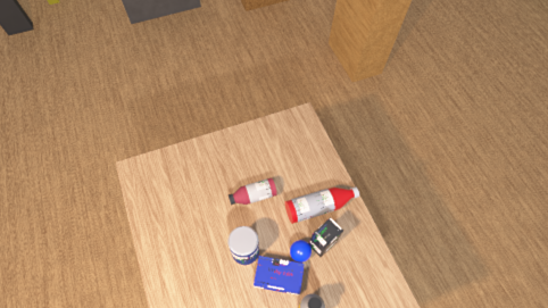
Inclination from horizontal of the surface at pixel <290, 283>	0 degrees
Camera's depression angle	60 degrees
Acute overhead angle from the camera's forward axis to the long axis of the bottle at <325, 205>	70 degrees
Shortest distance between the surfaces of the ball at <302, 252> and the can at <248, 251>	80 mm
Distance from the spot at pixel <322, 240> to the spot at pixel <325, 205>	126 mm
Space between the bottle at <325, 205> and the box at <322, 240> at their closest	37 mm
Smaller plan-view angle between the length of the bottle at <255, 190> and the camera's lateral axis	19 degrees
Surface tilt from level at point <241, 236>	0 degrees
